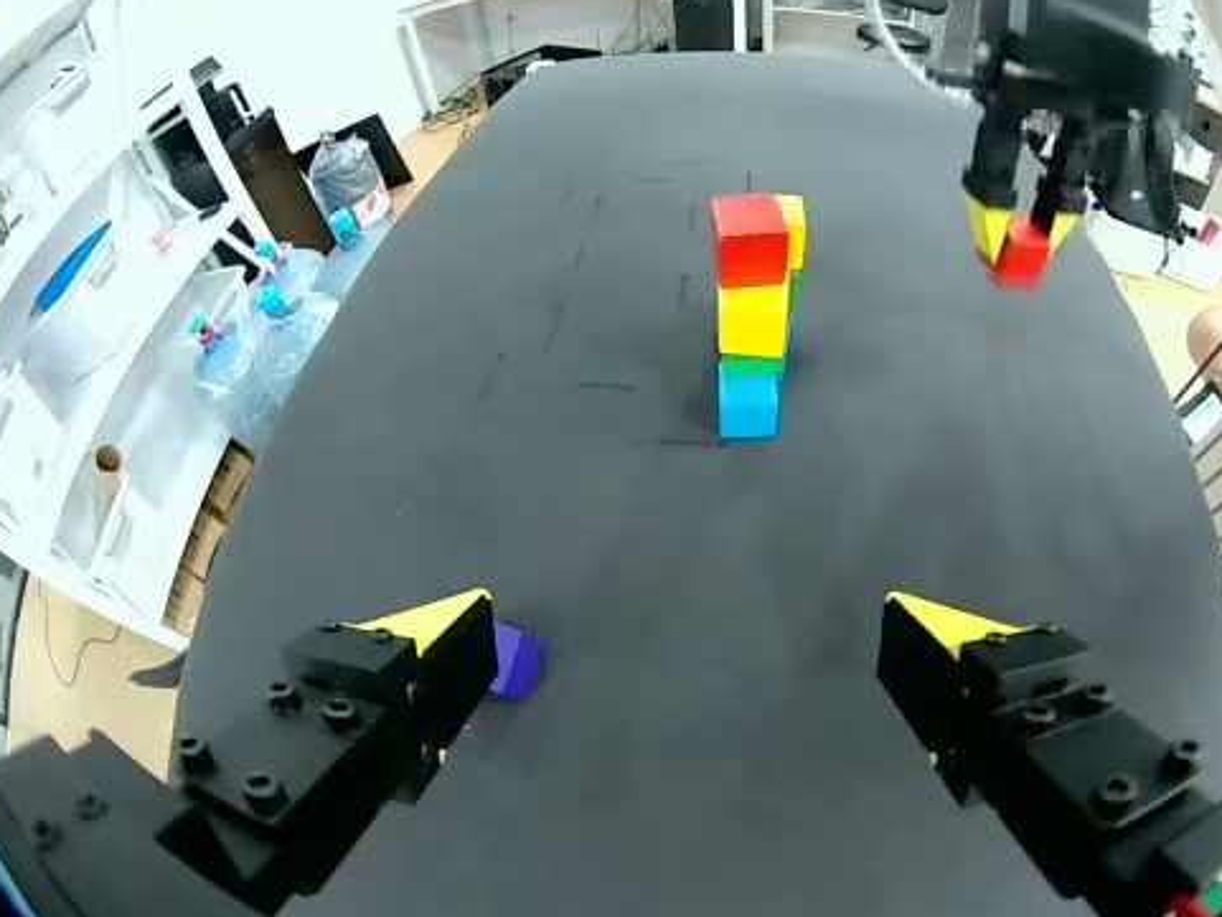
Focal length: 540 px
Q: After a horizontal mirror of the image, is the yellow cube at (x=753, y=316) found to the left or right of the purple cube at (x=522, y=654)?
A: Left.
Q: If a cloth is pulled across the picture starting from the left edge, which gets covered first: the blue cube at (x=748, y=394) or the purple cube at (x=522, y=654)?
A: The purple cube.
